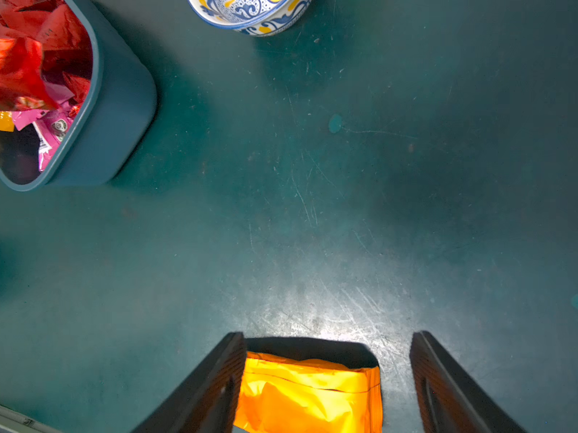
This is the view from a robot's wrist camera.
**Relative to my gripper, is the blue storage box at column 116, row 113 on the left or the right?**
From what I can see, left.

**The gripper should point straight at the red sachet at column 64, row 38. How far must it move in each in-plane direction? (Unit: millimeters)**
Adjust 236 millimeters left and 123 millimeters up.

**Left or right: where is the small blue-patterned bowl at column 223, row 15 relative to the jaws?**
Left, judging by the image.

**would 77 millimeters of forward travel leave the gripper short of the blue storage box at column 116, row 113
Reply YES or NO.**
YES.

